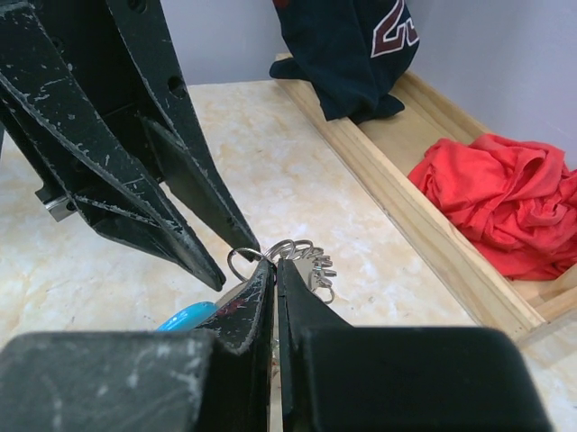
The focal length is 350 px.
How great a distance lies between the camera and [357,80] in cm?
48.8

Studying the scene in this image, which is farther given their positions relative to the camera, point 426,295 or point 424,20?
point 424,20

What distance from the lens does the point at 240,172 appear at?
47.0cm

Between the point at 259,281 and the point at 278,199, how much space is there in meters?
0.33

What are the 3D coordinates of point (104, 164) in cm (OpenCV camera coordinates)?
(-6.8, -2.0, 13.0)

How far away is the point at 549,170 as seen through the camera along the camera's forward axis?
397mm

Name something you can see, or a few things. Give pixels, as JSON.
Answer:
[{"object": "small split ring", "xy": [242, 263]}]

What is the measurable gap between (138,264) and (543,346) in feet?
1.35

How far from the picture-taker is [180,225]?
14.2 centimetres

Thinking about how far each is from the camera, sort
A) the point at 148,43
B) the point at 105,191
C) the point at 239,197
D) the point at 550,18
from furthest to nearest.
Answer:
the point at 550,18, the point at 239,197, the point at 105,191, the point at 148,43

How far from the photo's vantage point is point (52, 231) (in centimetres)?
36.2

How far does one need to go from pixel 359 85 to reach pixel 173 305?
372 millimetres

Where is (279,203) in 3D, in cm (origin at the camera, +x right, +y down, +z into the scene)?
(-1.2, -1.9, 43.9)

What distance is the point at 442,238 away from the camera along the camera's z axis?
374 millimetres

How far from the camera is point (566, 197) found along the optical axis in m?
0.40

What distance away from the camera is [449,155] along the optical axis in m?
0.43

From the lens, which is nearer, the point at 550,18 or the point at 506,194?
the point at 506,194

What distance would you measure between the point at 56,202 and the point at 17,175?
12.68 inches
